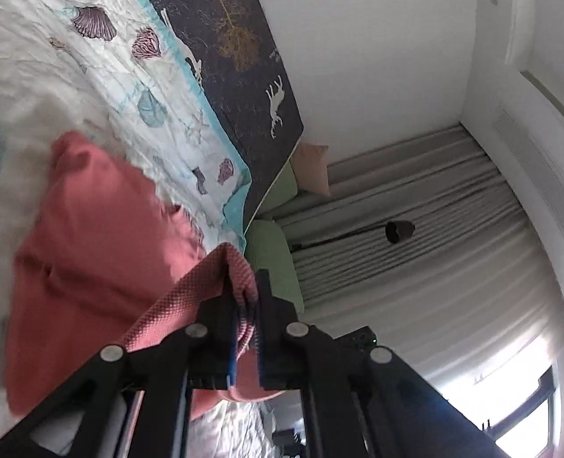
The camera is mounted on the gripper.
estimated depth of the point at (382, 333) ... 134 cm
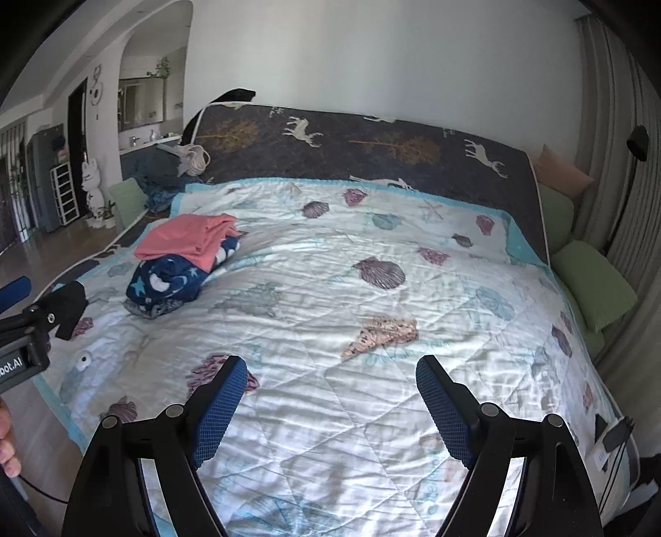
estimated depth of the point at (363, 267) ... 55 cm
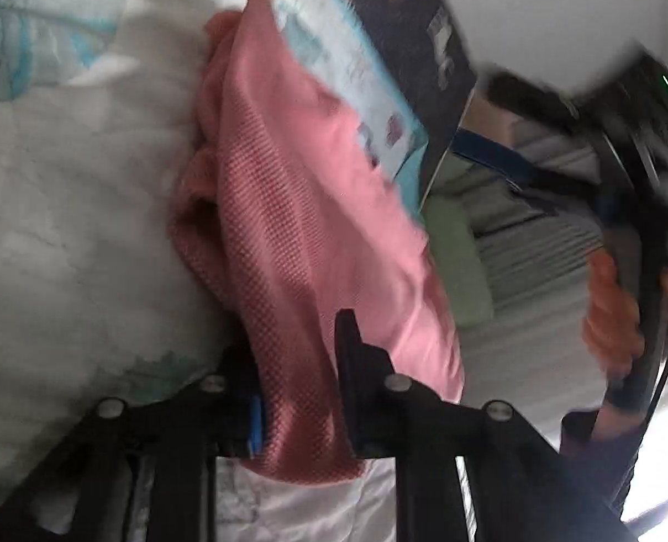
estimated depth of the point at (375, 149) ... 80 cm
